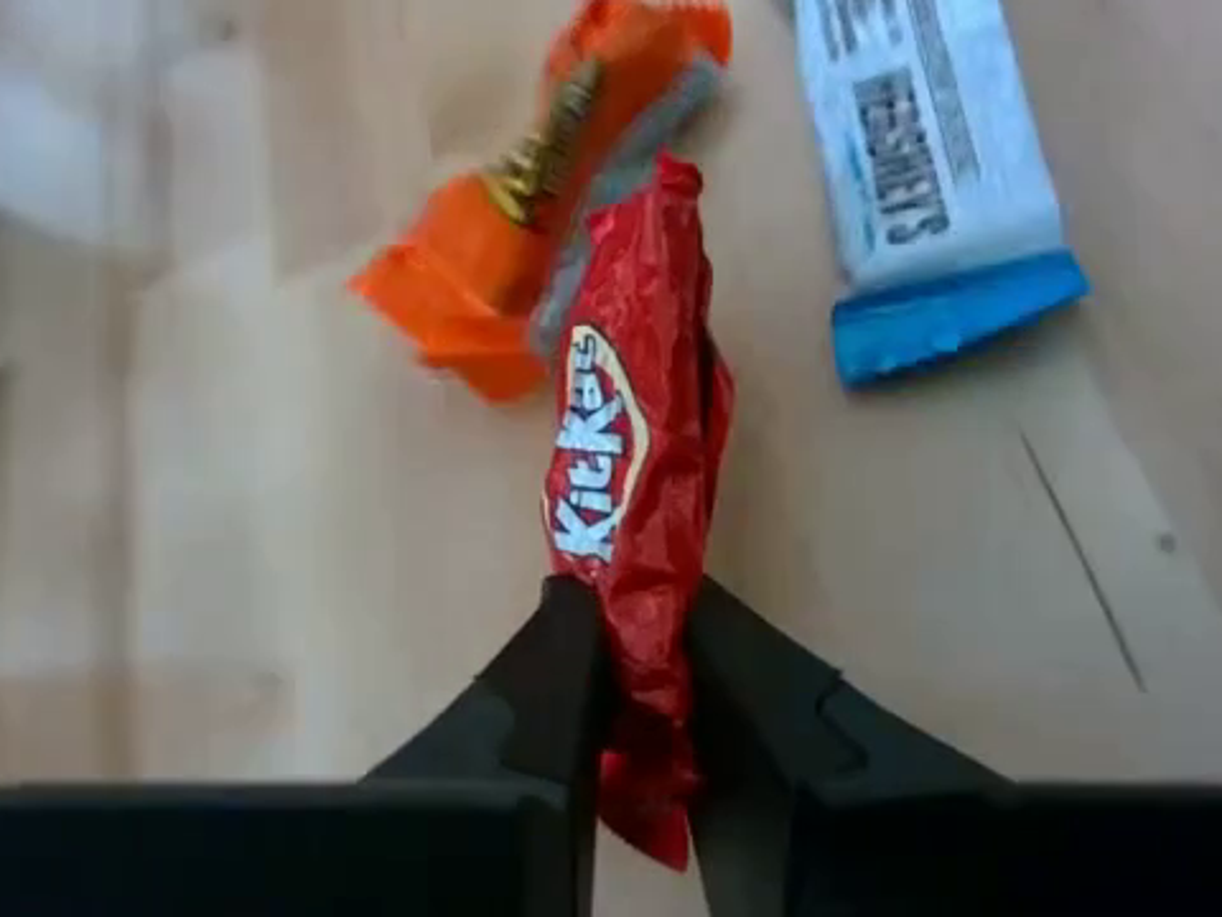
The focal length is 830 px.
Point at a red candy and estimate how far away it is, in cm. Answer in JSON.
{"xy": [642, 390], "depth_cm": 9.9}
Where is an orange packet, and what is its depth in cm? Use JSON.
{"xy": [456, 278], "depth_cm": 13.5}
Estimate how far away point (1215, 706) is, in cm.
9.4
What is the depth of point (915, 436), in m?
0.117
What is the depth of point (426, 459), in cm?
15.1
